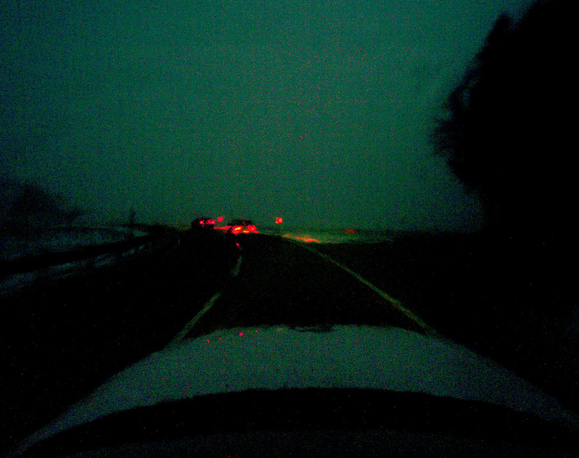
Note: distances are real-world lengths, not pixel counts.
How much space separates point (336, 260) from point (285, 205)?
15.4 metres

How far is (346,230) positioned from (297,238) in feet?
13.9

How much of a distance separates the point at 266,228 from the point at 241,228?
3.83m

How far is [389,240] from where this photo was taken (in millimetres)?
21812

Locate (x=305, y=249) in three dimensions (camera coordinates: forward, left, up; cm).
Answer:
(1400, -79, -99)

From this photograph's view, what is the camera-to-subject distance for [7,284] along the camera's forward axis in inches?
380

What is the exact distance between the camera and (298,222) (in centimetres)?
2521

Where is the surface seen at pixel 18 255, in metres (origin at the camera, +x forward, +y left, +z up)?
(15.13, 13.39, -1.28)

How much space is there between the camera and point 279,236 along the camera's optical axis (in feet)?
74.1

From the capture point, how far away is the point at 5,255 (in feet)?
50.0

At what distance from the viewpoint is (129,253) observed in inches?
471

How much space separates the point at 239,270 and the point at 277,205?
1647 centimetres

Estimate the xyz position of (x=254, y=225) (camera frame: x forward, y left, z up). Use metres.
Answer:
(22.10, 2.65, 0.28)

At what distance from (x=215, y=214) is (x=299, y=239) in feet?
74.0

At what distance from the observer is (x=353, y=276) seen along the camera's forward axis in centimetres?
752

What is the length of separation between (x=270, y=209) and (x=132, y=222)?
1417cm

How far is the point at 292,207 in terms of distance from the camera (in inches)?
992

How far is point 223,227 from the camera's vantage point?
40003mm
